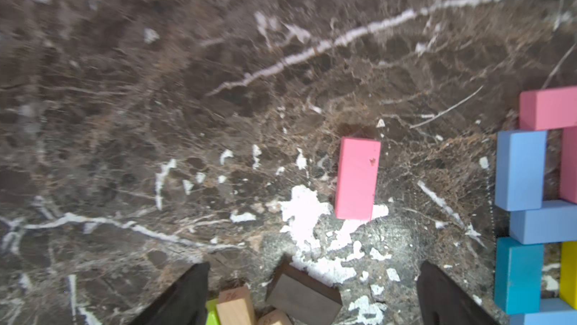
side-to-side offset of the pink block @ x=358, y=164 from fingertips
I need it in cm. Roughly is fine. right by 3 centimeters
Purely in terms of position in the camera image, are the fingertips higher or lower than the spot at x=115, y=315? higher
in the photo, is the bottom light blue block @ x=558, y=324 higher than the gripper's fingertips no
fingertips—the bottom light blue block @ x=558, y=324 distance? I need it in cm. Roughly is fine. approximately 27 centimeters
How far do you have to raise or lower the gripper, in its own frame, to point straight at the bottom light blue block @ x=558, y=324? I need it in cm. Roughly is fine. down by 14 centimeters
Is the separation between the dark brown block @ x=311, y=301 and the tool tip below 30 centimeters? yes
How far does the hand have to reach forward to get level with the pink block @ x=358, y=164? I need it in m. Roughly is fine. approximately 0.10 meters
